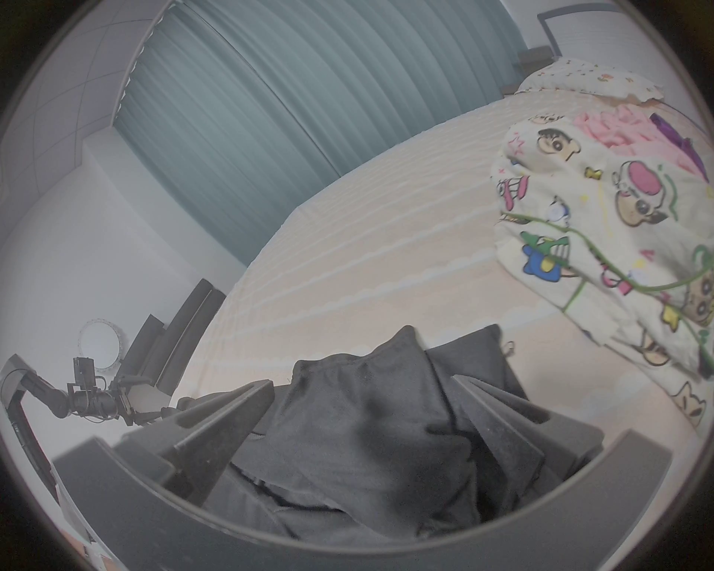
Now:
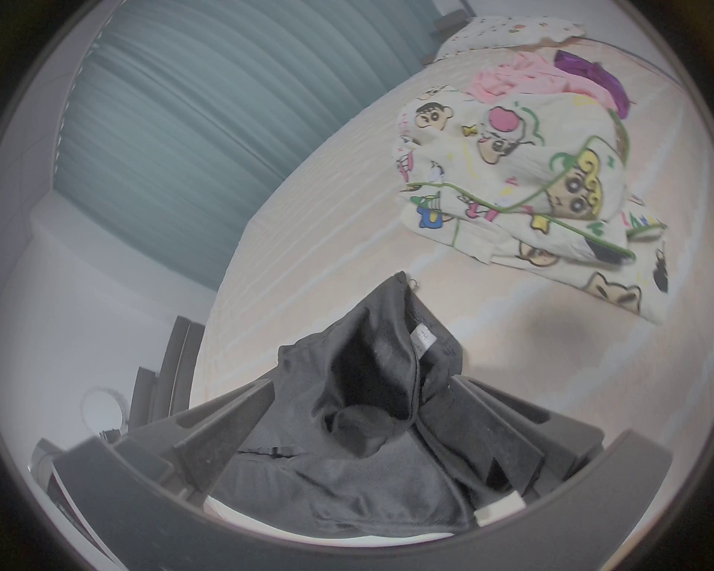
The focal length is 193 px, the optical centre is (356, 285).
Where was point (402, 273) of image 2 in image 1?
[496, 327]
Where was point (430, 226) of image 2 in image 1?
[540, 275]
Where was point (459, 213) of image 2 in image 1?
[591, 274]
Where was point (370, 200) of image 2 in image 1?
[450, 219]
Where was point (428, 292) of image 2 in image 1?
[523, 361]
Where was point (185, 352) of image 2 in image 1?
[199, 315]
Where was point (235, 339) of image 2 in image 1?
[250, 327]
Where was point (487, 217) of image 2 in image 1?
[620, 289]
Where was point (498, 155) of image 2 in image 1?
[642, 219]
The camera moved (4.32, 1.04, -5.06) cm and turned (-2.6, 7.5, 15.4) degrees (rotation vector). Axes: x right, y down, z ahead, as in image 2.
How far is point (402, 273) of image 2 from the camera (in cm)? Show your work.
In image 1: (496, 327)
Lens distortion: too large to triangulate
Depth by eye ≈ 18.2 cm
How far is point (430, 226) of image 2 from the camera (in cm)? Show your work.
In image 1: (540, 275)
Lens distortion: too large to triangulate
Depth by eye ≈ 17.8 cm
